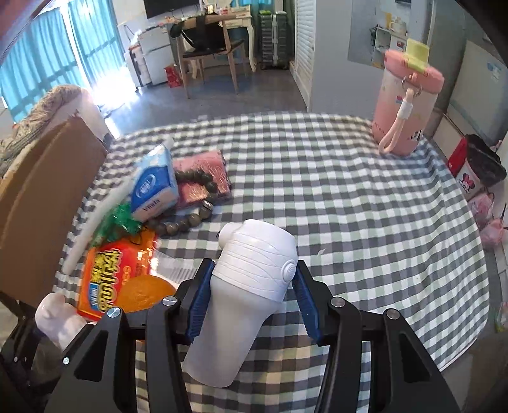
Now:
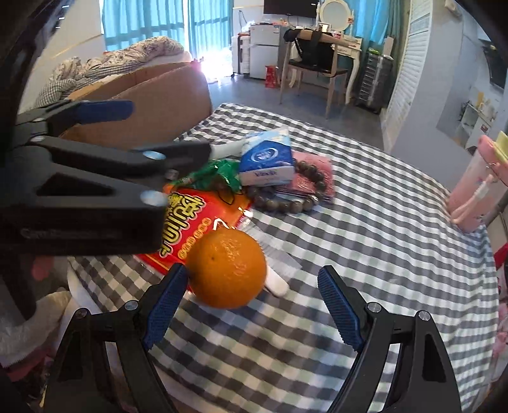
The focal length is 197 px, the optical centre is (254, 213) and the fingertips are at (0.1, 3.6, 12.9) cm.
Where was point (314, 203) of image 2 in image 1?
[209, 208]
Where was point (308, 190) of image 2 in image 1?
[200, 197]
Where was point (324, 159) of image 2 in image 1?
[213, 153]
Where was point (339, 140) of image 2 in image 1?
[228, 123]
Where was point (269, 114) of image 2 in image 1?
[155, 130]
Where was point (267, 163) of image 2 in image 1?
[149, 194]
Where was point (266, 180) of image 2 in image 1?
[156, 210]
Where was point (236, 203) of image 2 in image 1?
[144, 240]
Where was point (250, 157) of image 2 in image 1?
[135, 193]
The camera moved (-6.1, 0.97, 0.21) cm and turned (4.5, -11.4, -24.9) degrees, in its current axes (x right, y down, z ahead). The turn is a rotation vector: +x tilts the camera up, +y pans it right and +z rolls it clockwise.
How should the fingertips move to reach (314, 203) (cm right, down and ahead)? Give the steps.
In image 1: (209, 208)
Lens distortion: small
Without the rotation = (209, 208) rotated by (-4.5, 11.4, 24.9) degrees = (251, 213)
Disparity in x = 251 − 314 = -63 px
Pixels from centre = 251 − 254 = -3 px
Depth = (focal length × move right − pixels from centre × move ahead) / disparity = (197 × (-6.1) − (-3) × 0.21) / (-63) = (-1201.7 − (-0.63)) / (-63) = -1201.07 / (-63) = 19.1 cm
Right of the camera ≈ 6.1 cm
Down from the camera ≈ -1.0 cm
Offset = (right, down, depth) − fingertips = (6.1, -1.0, 19.1) − (0.1, 3.6, 12.9) = (6.0, -4.6, 6.2) cm
Between the fingers? no
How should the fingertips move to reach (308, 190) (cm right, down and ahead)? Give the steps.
In image 1: (200, 197)
Lens distortion: small
Without the rotation = (200, 197) rotated by (-4.5, 11.4, 24.9) degrees = (247, 200)
Disparity in x = 247 − 308 = -61 px
Pixels from centre = 247 − 254 = -7 px
Depth = (focal length × move right − pixels from centre × move ahead) / disparity = (197 × (-6.1) − (-7) × 0.21) / (-61) = (-1201.7 − (-1.47)) / (-61) = -1200.23 / (-61) = 19.7 cm
Right of the camera ≈ 5.6 cm
Down from the camera ≈ -2.4 cm
Offset = (right, down, depth) − fingertips = (5.6, -2.4, 19.7) − (0.1, 3.6, 12.9) = (5.5, -6.0, 6.8) cm
Between the fingers? no
